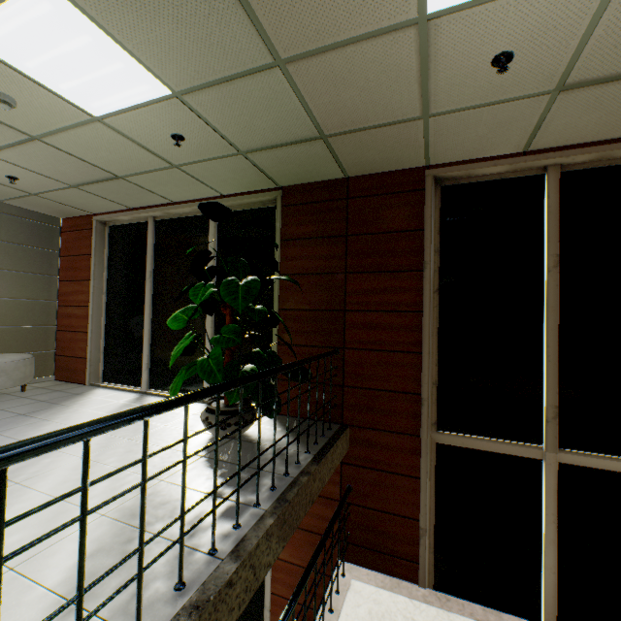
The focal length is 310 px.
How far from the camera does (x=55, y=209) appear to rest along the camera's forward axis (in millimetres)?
5762

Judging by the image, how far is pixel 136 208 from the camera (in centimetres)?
561

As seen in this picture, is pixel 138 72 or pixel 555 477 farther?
pixel 555 477

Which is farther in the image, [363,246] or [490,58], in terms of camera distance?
[363,246]

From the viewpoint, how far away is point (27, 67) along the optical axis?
2.42 m

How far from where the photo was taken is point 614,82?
242cm

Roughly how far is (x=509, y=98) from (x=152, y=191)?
4711 millimetres

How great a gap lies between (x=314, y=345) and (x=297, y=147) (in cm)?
245

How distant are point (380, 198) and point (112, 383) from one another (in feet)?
19.1

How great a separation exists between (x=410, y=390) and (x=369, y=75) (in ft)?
10.6

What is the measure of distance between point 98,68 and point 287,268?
2752mm

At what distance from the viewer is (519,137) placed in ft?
10.4

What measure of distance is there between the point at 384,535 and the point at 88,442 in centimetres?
396

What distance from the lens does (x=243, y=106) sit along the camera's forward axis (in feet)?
9.21

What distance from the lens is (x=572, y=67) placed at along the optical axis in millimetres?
2301

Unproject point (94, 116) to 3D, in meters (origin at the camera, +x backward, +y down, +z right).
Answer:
(-3.04, -1.89, -2.11)

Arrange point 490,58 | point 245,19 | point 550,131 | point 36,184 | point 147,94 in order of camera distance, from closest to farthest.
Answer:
point 245,19 → point 490,58 → point 147,94 → point 550,131 → point 36,184

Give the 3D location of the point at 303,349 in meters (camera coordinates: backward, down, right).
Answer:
(-4.34, 0.55, -0.10)

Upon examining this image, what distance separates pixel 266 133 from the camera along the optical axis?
3.21m

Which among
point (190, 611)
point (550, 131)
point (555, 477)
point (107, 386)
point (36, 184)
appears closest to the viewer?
point (190, 611)

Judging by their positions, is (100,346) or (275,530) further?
(100,346)

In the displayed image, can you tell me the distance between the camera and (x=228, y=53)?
2250 millimetres

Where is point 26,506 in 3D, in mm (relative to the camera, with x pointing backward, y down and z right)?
(-2215, 1395, -2025)
